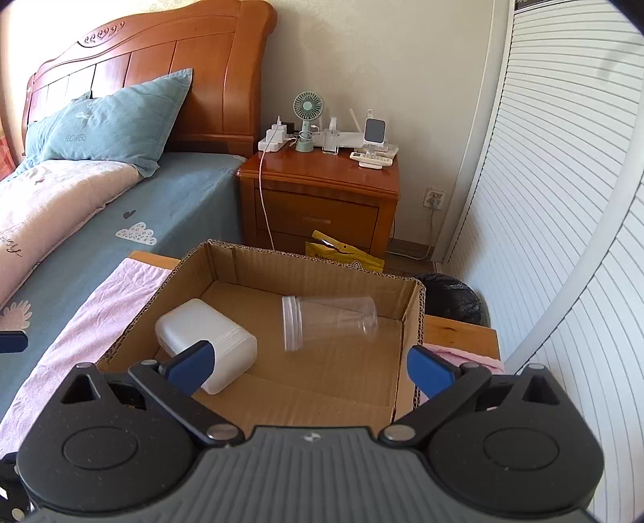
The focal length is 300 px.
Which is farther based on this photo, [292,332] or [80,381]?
[292,332]

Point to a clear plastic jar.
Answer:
(330,322)

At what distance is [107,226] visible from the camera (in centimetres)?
62.4

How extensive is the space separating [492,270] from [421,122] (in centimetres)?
61.2

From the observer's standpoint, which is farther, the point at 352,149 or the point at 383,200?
the point at 352,149

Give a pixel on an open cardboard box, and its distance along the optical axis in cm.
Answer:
[415, 322], 26.8 cm

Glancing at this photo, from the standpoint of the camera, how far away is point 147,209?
0.689 meters

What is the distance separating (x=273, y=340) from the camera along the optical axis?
1.008 ft

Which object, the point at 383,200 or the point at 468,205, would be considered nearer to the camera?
the point at 383,200

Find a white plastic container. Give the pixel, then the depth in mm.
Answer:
(197, 323), 258 mm

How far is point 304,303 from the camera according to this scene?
0.310 m

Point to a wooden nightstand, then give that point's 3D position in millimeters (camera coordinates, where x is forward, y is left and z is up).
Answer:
[322,201], at (848, -31, 212)

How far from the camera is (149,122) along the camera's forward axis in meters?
0.784

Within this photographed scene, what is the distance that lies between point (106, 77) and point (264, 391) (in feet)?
4.815

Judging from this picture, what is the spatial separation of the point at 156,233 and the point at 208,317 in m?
0.457

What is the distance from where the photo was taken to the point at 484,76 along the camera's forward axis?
776mm

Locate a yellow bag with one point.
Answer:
(346, 258)

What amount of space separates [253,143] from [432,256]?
930 mm

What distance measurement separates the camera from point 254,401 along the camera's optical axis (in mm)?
251

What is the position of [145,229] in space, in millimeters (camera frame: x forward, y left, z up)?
(628, 394, 110)

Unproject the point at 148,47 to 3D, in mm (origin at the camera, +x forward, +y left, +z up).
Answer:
(811, 664, 927)

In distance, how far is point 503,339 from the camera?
0.649 metres
